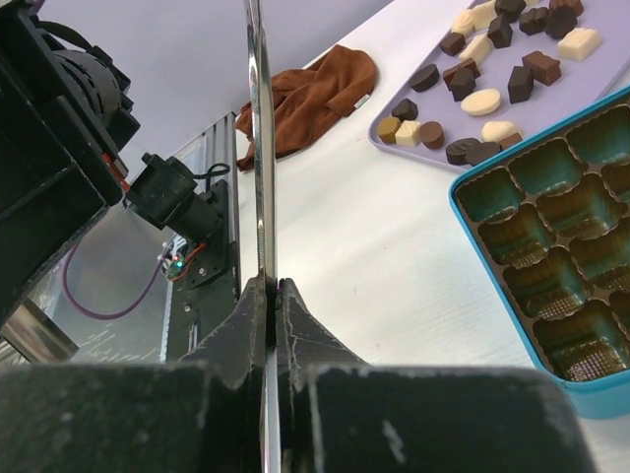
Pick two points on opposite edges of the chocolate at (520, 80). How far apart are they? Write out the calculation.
Actual span ~ 3.4 cm
Endpoints: (520, 66), (520, 101)
Span in pixels = 101 - 66 = 35 px
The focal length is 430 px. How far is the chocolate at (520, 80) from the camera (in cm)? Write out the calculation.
Depth = focal length * actual span / span in pixels = 430 * 3.4 / 35 = 41.8 cm
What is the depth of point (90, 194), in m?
0.180
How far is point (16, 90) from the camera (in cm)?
16.0
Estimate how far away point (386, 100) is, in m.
0.558
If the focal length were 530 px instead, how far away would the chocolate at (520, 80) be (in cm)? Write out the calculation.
Depth = focal length * actual span / span in pixels = 530 * 3.4 / 35 = 51.5 cm
